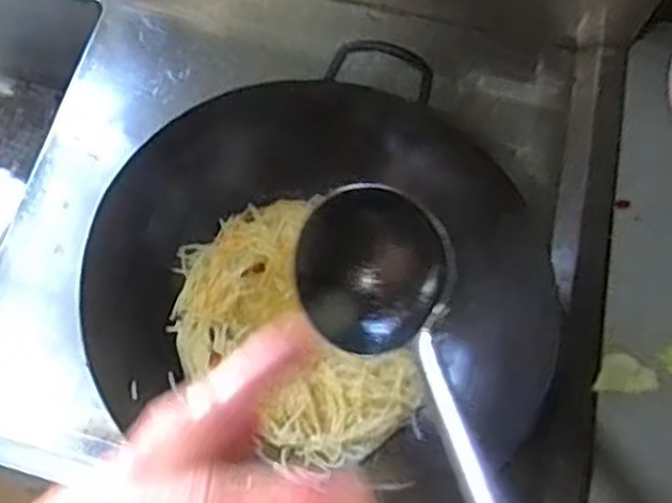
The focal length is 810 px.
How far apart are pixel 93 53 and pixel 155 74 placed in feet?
0.243

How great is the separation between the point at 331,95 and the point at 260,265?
177mm

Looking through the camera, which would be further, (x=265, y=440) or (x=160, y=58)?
(x=160, y=58)

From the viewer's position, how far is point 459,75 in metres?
0.940

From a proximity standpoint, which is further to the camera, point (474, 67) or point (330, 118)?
point (474, 67)

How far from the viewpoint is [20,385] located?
130.4 cm

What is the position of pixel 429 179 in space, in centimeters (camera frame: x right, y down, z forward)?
(7.9, -6.3, 72.9)

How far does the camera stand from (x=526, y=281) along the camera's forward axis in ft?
2.309

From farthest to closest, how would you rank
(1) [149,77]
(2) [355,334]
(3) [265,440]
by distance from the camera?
(1) [149,77]
(3) [265,440]
(2) [355,334]

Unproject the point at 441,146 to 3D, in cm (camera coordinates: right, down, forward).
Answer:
(8.9, -9.2, 73.0)

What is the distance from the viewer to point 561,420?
0.781m

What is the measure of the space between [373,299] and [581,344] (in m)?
0.277

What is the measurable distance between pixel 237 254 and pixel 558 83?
16.22 inches

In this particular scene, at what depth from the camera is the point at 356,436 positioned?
724mm

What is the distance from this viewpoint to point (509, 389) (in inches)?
26.32

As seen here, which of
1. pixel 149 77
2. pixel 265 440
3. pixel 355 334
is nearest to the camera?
pixel 355 334

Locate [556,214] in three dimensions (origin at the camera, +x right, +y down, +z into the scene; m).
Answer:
(0.218, -0.038, 0.861)

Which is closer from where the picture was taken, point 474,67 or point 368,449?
point 368,449

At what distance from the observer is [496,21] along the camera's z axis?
941 millimetres

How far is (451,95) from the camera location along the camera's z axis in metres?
0.937

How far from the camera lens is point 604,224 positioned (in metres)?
0.861

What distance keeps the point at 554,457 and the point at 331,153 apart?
336 millimetres

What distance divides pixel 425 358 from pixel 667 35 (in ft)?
1.921
